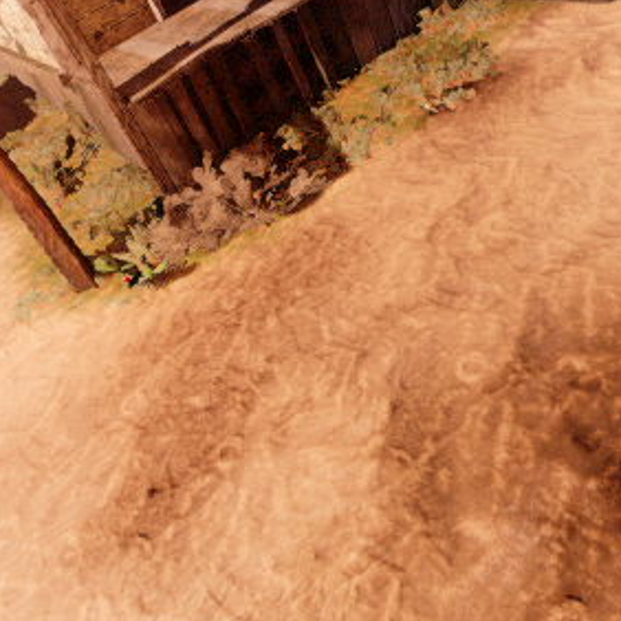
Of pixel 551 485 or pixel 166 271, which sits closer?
pixel 551 485

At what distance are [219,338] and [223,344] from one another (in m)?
0.09

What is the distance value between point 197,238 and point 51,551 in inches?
90.6

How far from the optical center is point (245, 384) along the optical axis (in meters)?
4.31

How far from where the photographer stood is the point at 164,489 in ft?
12.9

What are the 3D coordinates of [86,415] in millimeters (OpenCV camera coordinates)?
(-1436, 664, 4710)

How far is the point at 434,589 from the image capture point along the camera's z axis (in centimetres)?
291

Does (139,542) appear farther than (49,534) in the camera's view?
No

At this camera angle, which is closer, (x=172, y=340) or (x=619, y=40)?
(x=172, y=340)

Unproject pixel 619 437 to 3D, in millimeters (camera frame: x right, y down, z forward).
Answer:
(1366, 550, 3058)

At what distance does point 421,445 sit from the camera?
11.3 ft

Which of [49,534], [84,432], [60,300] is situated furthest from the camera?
[60,300]

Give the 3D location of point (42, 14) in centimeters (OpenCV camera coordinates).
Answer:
(-269, -301, 713)

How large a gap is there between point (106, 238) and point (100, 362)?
5.92 ft

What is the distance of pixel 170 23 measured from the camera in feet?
24.6

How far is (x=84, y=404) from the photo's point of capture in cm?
481

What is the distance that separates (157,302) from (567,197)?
3.02m

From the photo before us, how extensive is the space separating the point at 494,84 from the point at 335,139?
1.44m

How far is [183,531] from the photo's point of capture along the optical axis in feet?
12.1

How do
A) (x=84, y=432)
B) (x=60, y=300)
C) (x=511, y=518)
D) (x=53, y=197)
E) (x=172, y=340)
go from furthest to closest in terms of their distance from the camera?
(x=53, y=197) → (x=60, y=300) → (x=172, y=340) → (x=84, y=432) → (x=511, y=518)

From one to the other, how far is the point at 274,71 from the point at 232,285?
9.27 feet

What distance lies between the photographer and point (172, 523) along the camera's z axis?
12.3 ft

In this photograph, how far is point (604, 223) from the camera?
405 centimetres
